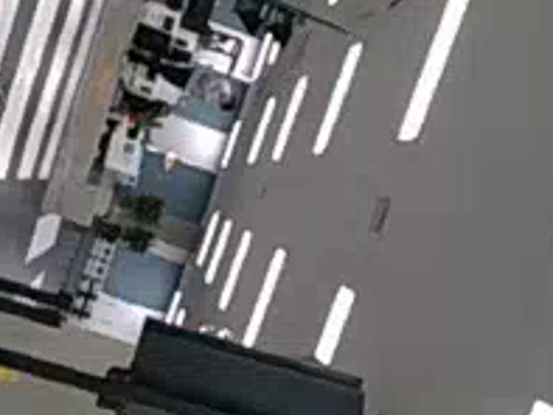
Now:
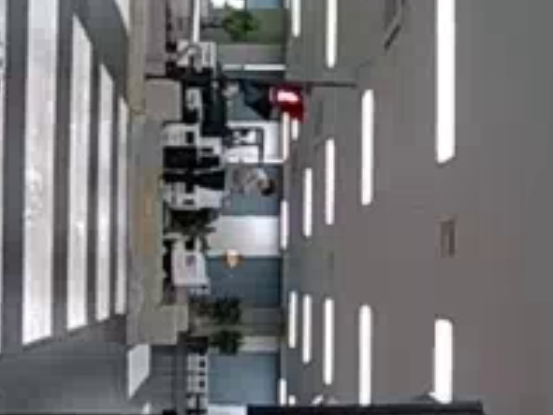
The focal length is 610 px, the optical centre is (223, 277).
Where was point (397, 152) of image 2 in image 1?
[363, 115]
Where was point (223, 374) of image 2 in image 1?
[124, 268]
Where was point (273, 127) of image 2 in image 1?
[253, 44]
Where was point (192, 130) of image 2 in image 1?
[172, 16]
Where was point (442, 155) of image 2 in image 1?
[404, 134]
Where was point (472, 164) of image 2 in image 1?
[431, 153]
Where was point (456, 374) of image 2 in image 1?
[342, 340]
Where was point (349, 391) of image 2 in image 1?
[238, 323]
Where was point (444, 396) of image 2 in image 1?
[325, 357]
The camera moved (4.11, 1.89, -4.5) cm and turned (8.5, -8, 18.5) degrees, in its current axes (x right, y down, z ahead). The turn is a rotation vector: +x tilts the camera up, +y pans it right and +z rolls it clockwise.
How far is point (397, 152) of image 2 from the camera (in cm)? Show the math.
Match in image 1: (363, 115)
Lens distortion: small
Corrected for the turn = (363, 115) rotated by (-8.5, 8, -18.5) degrees = (403, 154)
Disparity in x = 403 - 397 = 6 px, too small to triangulate
Depth ≈ 541.0 cm
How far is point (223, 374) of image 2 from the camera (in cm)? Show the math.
Match in image 1: (124, 268)
Lens distortion: small
Corrected for the turn = (124, 268) rotated by (-8.5, 8, -18.5) degrees = (225, 375)
Disparity in x = 225 - 223 = 2 px, too small to triangulate
Depth ≈ 1237.5 cm
